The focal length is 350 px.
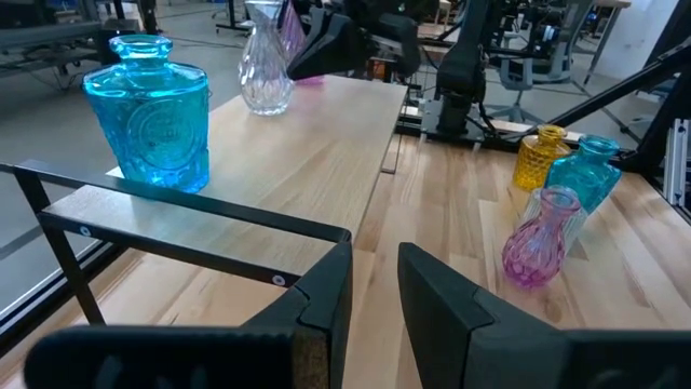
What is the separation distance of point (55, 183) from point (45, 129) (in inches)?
119.45

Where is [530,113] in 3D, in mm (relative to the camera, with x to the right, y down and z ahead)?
(1676, -764, 3183)

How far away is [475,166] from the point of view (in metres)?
0.640

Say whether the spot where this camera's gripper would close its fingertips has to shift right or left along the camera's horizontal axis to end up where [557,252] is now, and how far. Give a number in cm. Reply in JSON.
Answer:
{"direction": "right", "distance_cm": 21.2}

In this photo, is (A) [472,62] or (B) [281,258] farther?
(A) [472,62]

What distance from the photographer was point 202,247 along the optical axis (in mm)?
202

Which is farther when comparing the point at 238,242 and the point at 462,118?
the point at 462,118

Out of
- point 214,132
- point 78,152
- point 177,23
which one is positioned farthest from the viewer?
point 177,23

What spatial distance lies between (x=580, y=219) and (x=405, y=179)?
25.2 centimetres

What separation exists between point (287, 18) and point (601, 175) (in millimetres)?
448

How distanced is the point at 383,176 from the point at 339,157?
11.07 inches

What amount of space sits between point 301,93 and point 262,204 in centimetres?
25.0

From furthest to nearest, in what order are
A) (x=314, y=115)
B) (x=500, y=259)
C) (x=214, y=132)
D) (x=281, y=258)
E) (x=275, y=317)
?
1. (x=500, y=259)
2. (x=314, y=115)
3. (x=214, y=132)
4. (x=281, y=258)
5. (x=275, y=317)

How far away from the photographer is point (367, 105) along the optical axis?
43.5 centimetres

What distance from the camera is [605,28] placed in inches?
171.65

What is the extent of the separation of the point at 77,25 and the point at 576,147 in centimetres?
368.6

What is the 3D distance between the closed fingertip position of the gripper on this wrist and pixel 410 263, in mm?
22

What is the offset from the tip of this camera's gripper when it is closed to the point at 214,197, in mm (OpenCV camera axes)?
(-104, -19, 137)

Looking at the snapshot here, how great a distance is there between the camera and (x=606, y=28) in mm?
4351

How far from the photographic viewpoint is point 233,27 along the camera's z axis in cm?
539.8

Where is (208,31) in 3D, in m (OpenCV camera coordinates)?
(-2.092, -2.496, 5.235)

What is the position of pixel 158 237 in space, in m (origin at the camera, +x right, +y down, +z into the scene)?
(-0.113, 0.024, 0.207)

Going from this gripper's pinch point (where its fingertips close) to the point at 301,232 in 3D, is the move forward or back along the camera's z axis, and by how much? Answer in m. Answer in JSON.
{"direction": "forward", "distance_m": 0.060}

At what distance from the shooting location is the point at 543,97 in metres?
3.651

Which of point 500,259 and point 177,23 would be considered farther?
point 177,23

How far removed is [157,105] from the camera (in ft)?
0.669

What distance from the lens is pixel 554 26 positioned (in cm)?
144.6
